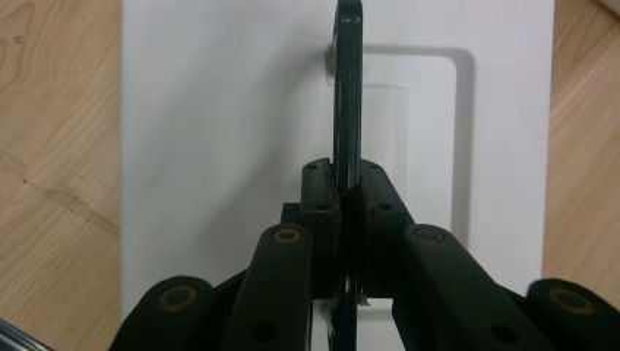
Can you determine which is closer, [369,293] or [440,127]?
[369,293]

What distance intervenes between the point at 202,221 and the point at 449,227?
5.87 inches

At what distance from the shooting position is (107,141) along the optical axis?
0.600 ft

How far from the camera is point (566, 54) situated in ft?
0.625

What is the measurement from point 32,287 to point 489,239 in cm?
27.6

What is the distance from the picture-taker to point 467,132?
191 millimetres

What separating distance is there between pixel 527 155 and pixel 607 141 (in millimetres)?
52

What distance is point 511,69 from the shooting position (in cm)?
18.9

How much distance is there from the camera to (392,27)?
0.609ft

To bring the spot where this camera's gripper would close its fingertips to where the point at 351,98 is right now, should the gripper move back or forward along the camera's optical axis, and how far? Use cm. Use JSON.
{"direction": "back", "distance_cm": 2.4}

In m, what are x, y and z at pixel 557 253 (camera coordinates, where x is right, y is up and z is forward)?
(0.155, -0.049, 0.197)

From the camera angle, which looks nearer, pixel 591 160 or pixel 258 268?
pixel 258 268

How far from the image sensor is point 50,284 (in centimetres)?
18.7

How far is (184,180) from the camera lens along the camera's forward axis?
0.186 metres

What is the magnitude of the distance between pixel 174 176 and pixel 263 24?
0.102 metres

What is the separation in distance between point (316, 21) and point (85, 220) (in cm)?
17.9

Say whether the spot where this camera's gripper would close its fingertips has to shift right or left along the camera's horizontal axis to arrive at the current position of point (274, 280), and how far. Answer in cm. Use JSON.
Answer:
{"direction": "left", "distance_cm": 1.6}

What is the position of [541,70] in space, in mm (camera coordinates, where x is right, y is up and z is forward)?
(140, 63, 190)

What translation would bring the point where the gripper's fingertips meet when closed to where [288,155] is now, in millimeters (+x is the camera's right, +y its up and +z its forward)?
(-22, 19, 74)

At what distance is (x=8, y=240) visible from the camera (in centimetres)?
18.4

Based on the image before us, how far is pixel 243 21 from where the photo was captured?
0.182 metres

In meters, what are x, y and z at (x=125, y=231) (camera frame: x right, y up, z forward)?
(-0.109, -0.033, 0.186)

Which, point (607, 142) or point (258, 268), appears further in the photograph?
point (607, 142)

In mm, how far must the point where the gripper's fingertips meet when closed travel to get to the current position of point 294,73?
100
